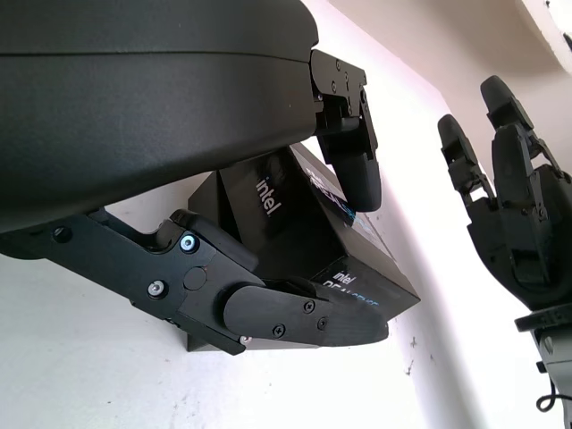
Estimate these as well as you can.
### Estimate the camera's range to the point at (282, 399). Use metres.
roughly 0.182 metres

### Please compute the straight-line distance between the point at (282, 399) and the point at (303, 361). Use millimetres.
roughly 26 millimetres

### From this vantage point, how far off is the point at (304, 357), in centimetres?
roughly 20.3 centimetres

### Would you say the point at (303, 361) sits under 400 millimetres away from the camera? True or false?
true

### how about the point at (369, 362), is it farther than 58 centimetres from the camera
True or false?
false

